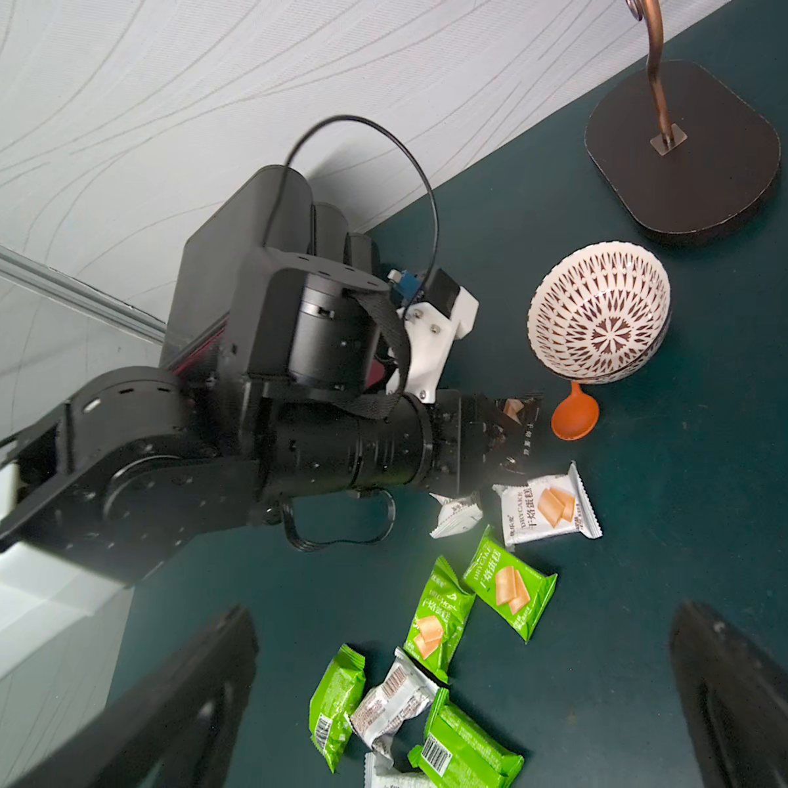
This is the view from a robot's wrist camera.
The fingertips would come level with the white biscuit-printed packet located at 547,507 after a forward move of 22.0cm.
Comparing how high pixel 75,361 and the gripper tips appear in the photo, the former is higher.
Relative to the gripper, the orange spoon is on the right.
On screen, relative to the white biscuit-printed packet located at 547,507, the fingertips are lower.
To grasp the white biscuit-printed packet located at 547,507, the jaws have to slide right.
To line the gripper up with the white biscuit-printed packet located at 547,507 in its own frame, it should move 7.8cm right and 15.6cm down.
